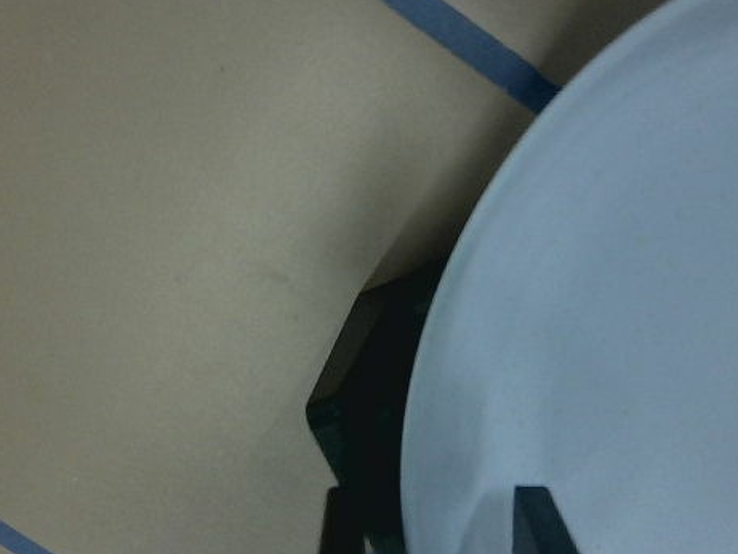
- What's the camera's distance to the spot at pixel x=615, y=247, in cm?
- 17 centimetres.
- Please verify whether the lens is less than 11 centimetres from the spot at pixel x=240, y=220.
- No.
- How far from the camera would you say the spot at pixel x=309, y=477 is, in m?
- 0.25 metres.
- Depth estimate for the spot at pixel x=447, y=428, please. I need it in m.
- 0.16 metres.
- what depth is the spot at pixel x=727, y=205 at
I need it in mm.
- 168 millimetres.
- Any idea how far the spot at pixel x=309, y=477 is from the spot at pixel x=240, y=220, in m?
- 0.09 metres.
